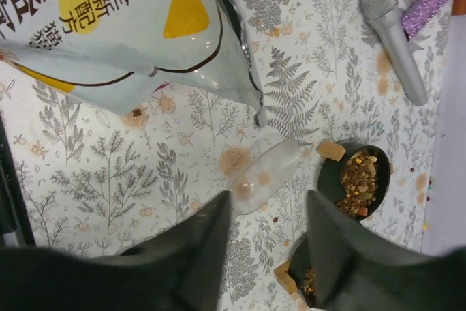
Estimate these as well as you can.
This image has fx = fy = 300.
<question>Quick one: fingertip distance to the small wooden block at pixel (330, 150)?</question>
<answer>31.4 centimetres</answer>
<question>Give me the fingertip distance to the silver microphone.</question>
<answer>39.8 centimetres</answer>
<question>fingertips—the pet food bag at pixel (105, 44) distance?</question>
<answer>10.0 centimetres</answer>
